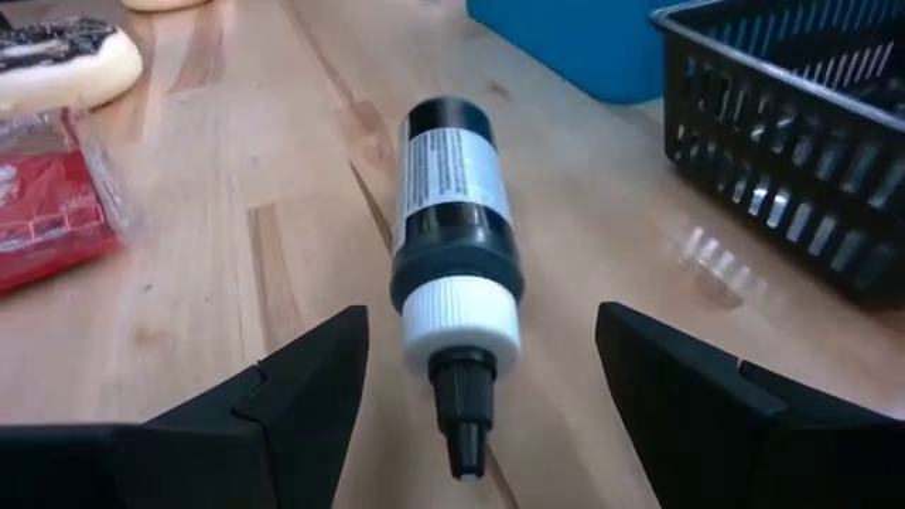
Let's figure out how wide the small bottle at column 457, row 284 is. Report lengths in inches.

1.2 inches, roughly.

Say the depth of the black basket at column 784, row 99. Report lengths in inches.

Looks like 4.6 inches.

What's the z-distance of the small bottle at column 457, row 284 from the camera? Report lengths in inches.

About 4.0 inches from the camera.

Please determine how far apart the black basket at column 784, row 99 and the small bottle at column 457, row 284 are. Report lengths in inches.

Looks like 3.9 inches.

